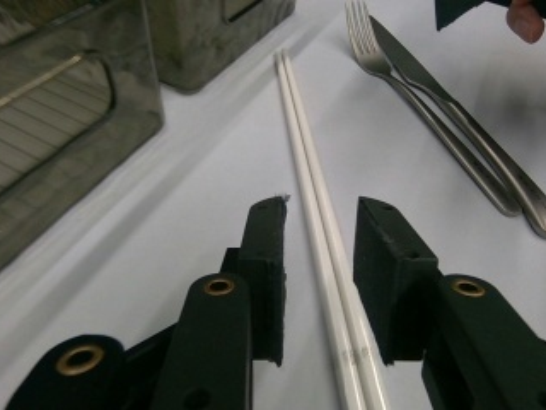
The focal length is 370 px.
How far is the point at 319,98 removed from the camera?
0.241 m

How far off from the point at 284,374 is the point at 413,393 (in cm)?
5.0

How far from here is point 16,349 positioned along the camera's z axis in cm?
13.5

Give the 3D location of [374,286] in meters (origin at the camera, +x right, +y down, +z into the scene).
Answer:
(0.024, 0.019, 0.085)

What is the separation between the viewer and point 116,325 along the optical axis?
0.471 ft

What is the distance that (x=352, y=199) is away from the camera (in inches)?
7.60

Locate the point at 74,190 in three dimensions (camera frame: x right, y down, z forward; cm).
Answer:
(-8.7, -0.6, 16.6)

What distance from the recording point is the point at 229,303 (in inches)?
2.58

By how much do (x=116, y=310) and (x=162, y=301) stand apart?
1.7cm

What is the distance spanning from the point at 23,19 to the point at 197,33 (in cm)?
10.2

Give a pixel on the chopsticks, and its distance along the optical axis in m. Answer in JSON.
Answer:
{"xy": [311, 171], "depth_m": 0.200}

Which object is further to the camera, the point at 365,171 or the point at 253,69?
the point at 253,69

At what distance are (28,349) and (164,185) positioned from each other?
3.40 inches

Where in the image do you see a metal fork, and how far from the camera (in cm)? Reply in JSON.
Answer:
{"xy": [383, 65], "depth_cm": 26.4}

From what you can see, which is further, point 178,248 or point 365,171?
point 365,171

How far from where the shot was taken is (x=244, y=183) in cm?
19.2

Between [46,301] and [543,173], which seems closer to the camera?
[46,301]

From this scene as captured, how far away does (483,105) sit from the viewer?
0.255 m

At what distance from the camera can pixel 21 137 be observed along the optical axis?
193mm
